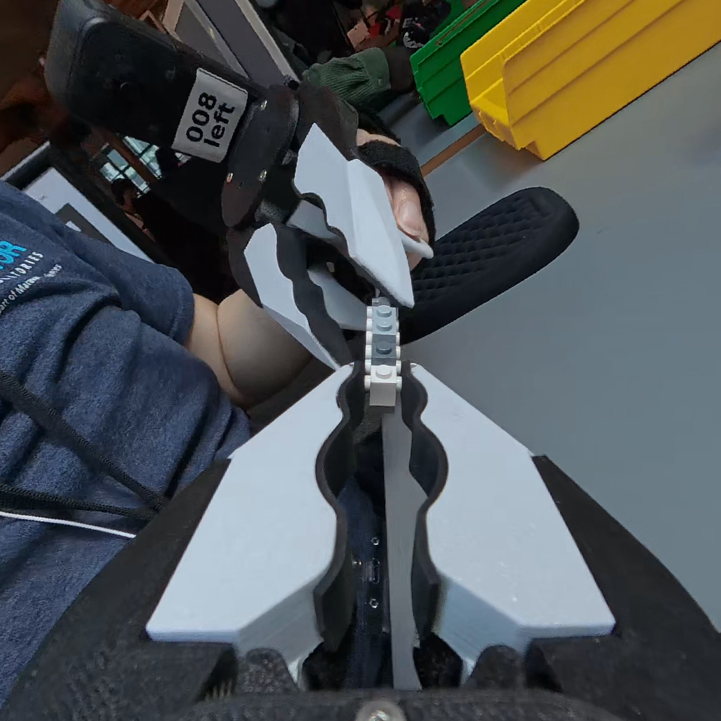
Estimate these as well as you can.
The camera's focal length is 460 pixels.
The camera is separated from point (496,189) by 51.5cm.
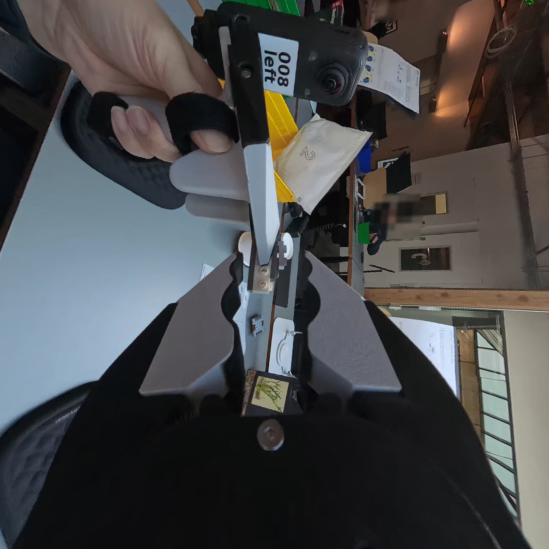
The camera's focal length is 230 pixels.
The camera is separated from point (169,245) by 40.6cm.
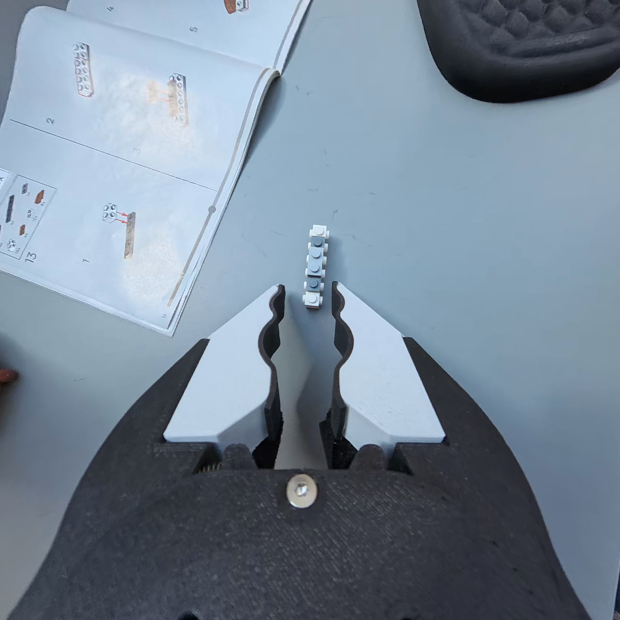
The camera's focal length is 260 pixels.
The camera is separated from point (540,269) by 15.5cm.
